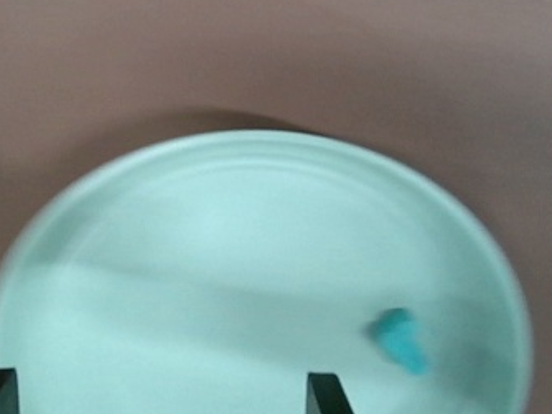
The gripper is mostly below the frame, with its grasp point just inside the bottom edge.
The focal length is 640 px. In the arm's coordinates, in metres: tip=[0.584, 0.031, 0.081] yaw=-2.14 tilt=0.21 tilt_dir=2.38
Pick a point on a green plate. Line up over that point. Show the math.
Green plate: pixel (221, 281)
Spot straight below the gripper: (185, 254)
Error right in the image ≈ 0.013 m
Error up in the image ≈ -0.012 m
Image right, in the arm's axes = (cos(yaw), sin(yaw)) = (cos(-2.14), sin(-2.14)) = (-0.539, -0.842)
Image up, in the arm's axes = (-sin(yaw), cos(yaw)) = (0.842, -0.539)
Move = error right · image right + error up · image up = 0.013 · (-0.539, -0.842) + (-0.012) · (0.842, -0.539) = (-0.017, -0.004) m
Goal = tip + move = (0.584, 0.031) + (-0.017, -0.004) = (0.567, 0.027) m
Distance to move = √((-0.017)² + (-0.004)²) = 0.017 m
Lined up before moving (within 0.02 m)? 0.017 < 0.02, so yes
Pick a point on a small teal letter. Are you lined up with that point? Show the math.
Small teal letter: pixel (401, 338)
Spot straight below the gripper: (185, 254)
Error right in the image ≈ 0.082 m
Error up in the image ≈ -0.034 m
Image right, in the arm's axes = (cos(yaw), sin(yaw)) = (cos(-2.14), sin(-2.14)) = (-0.539, -0.842)
Image up, in the arm's axes = (-sin(yaw), cos(yaw)) = (0.842, -0.539)
Move = error right · image right + error up · image up = 0.082 · (-0.539, -0.842) + (-0.034) · (0.842, -0.539) = (-0.073, -0.051) m
Goal = tip + move = (0.584, 0.031) + (-0.073, -0.051) = (0.511, -0.020) m
Distance to move = √((-0.073)² + (-0.051)²) = 0.089 m
Lined up (within 0.02 m)? 0.089 ≥ 0.02, so no
